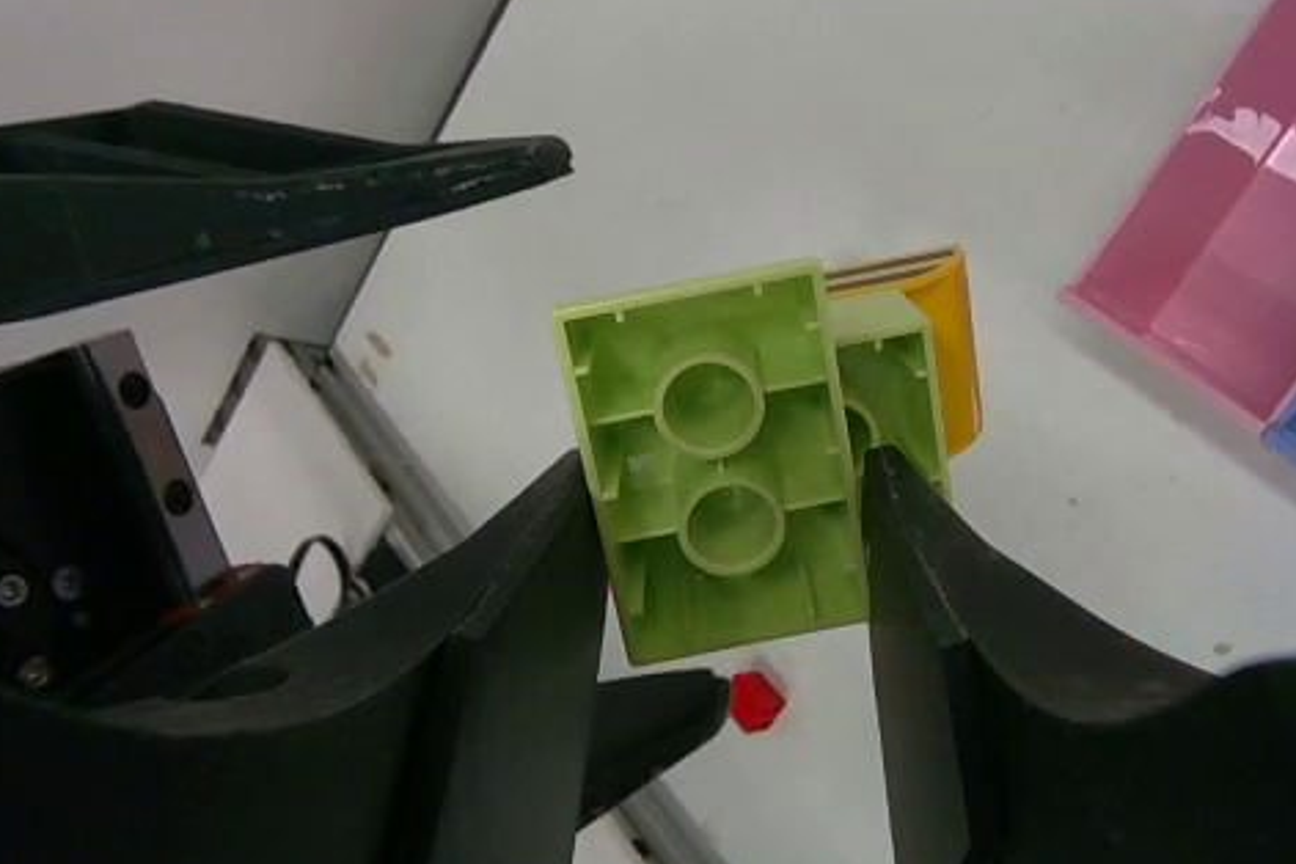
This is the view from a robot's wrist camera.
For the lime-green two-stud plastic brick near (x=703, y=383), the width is 3 cm.
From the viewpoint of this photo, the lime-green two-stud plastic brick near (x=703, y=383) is 13 cm away.
